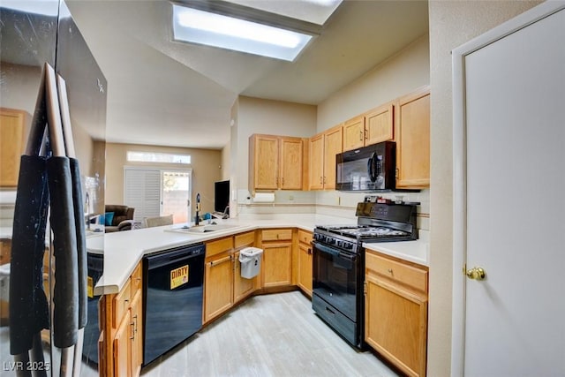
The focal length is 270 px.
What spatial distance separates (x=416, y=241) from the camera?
2.21 metres

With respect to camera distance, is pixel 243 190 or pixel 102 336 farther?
pixel 243 190

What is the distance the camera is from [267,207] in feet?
12.7

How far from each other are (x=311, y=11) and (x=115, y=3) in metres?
1.43

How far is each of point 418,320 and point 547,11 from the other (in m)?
1.61

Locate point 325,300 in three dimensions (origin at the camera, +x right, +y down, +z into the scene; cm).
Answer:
(40, 106, 254)

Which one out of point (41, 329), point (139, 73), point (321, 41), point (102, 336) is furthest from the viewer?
point (139, 73)

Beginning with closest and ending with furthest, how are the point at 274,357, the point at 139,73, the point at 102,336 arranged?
the point at 102,336, the point at 274,357, the point at 139,73

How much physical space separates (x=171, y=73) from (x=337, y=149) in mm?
2143

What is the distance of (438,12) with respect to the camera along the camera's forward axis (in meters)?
1.49

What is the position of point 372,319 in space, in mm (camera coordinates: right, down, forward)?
(672, 980, 2014)

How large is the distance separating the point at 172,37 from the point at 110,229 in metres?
4.46

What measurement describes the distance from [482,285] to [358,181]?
1.45 metres

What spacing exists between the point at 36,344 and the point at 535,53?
1.79m

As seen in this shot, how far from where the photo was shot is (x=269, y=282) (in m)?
3.23

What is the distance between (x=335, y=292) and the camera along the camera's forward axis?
238 centimetres

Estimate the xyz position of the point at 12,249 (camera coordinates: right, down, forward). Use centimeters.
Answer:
(-48, 11, 48)

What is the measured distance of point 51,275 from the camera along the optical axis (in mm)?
593

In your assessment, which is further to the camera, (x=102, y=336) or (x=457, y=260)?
(x=457, y=260)

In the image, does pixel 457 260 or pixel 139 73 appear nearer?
pixel 457 260

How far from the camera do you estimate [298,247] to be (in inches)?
129

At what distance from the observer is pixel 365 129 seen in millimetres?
2633

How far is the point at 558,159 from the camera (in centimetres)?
100
